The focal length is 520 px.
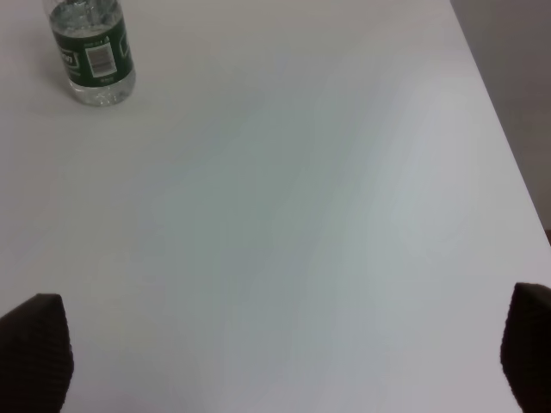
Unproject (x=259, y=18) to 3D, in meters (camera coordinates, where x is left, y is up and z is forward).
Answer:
(0.016, 0.209, 0.572)

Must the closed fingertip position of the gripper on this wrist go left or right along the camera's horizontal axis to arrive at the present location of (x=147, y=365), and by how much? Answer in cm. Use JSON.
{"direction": "left", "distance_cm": 8.5}

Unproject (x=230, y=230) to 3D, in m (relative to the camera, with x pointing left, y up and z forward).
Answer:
(0.034, -0.016, 0.400)

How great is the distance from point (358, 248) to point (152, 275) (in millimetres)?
155

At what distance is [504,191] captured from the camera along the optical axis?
0.440 meters

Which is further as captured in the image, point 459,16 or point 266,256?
point 459,16

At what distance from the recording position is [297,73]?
0.519 m

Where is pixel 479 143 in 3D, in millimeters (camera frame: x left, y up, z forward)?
(-186, 60, 473)

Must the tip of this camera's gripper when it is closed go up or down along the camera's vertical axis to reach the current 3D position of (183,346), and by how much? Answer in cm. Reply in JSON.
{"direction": "down", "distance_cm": 5.9}

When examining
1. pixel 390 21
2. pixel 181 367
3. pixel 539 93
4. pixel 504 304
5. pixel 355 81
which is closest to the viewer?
pixel 181 367

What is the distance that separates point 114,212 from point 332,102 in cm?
22.7

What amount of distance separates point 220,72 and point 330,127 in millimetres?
126

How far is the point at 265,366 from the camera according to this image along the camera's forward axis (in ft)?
1.107

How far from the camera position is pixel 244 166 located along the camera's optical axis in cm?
44.1

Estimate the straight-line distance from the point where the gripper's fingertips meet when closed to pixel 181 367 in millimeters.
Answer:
235

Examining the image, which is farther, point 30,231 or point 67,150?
point 67,150

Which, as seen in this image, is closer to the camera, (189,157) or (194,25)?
(189,157)

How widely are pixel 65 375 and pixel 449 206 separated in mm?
367

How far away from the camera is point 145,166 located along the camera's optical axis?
43.5 cm

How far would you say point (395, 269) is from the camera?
1.271 feet

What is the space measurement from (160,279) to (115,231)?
5.6 centimetres

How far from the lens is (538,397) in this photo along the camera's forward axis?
109 millimetres

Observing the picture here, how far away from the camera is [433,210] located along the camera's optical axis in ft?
1.390

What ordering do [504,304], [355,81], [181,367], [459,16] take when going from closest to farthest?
[181,367], [504,304], [355,81], [459,16]

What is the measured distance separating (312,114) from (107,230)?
21.4cm

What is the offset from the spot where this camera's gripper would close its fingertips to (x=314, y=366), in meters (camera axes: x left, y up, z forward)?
(-0.022, -0.071, 0.220)

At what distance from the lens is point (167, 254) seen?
0.384 m
